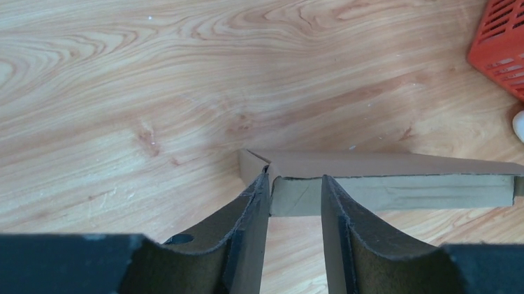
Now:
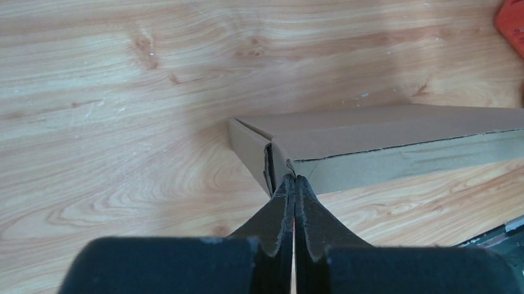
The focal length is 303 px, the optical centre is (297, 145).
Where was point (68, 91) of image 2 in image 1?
[84, 187]
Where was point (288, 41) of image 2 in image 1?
[273, 111]
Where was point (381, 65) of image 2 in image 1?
[364, 117]
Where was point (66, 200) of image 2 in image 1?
hidden
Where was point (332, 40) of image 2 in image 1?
[314, 104]
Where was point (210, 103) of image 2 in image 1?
[209, 178]
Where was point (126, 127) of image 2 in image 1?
[136, 211]
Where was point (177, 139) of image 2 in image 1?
[182, 215]
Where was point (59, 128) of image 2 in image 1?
[79, 220]
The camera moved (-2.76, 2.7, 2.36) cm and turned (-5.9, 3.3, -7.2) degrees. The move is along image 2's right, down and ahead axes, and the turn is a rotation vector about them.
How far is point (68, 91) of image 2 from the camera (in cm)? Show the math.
In image 1: (84, 187)
Lens distortion: small
Corrected for the turn = (84, 187) rotated by (5.9, -3.3, 7.2) degrees = (56, 128)
Disparity in y = 128 - 91 = 37 px
Pixels from centre = 128 - 145 = -17 px
Depth = (focal length * move down - pixels from centre * move ahead) / disparity = (303 * 2.7 - (-17) * 2.36) / 37 = (818.1 - (-40.12)) / 37 = 858.22 / 37 = 23.2 cm
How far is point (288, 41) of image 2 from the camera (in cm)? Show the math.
In image 1: (273, 111)
Lens distortion: small
Corrected for the turn = (273, 111) rotated by (5.9, -3.3, 7.2) degrees = (261, 75)
Disparity in y = 75 - 41 = 34 px
Pixels from centre = 75 - 145 = -70 px
Depth = (focal length * move down - pixels from centre * move ahead) / disparity = (303 * 2.7 - (-70) * 2.36) / 34 = (818.1 - (-165.2)) / 34 = 983.3 / 34 = 28.9 cm
